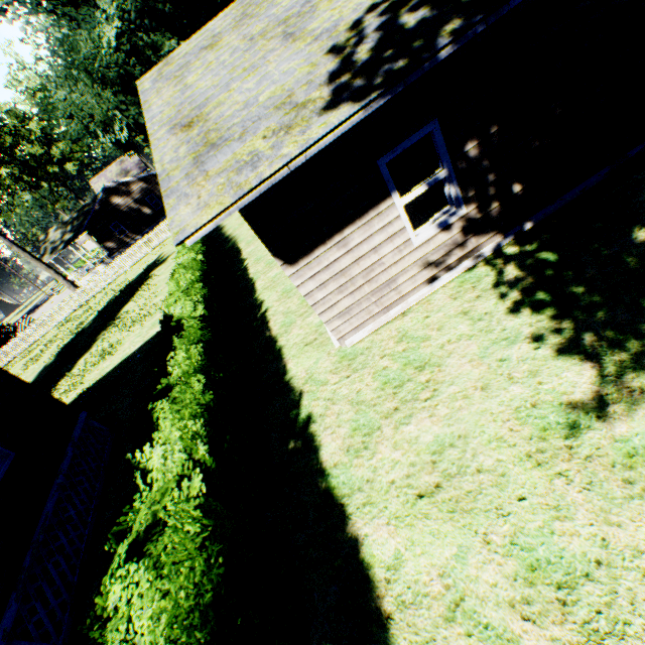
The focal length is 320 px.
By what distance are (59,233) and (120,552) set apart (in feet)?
148

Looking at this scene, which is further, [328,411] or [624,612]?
[328,411]

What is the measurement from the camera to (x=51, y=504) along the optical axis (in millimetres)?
6207

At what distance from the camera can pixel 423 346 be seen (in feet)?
17.8

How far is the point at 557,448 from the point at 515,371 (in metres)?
1.09

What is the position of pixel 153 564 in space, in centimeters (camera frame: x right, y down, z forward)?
(-183, 262, 349)

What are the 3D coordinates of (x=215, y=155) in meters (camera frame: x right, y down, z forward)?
(-1.33, -2.07, 4.01)

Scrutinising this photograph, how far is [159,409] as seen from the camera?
16.4ft

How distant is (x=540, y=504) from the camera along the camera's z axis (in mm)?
3256

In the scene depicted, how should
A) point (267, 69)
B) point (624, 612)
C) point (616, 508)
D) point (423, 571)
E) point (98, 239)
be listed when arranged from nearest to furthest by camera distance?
1. point (624, 612)
2. point (616, 508)
3. point (423, 571)
4. point (267, 69)
5. point (98, 239)

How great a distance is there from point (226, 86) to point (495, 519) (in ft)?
22.3

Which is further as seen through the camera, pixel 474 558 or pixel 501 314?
pixel 501 314

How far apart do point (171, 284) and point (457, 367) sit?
8292 millimetres

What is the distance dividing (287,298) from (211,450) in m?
5.36

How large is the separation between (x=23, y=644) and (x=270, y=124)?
7.93 metres

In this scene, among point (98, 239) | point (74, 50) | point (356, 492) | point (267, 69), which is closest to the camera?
point (356, 492)

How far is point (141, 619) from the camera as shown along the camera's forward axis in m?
2.97

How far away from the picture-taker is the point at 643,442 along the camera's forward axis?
3164 millimetres

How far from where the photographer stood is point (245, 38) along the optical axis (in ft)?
18.8

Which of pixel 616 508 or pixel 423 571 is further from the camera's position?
pixel 423 571

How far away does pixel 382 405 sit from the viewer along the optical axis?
5062 millimetres

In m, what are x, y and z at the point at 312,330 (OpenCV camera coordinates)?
(-0.22, 0.18, 7.50)

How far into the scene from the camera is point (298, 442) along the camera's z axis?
214 inches
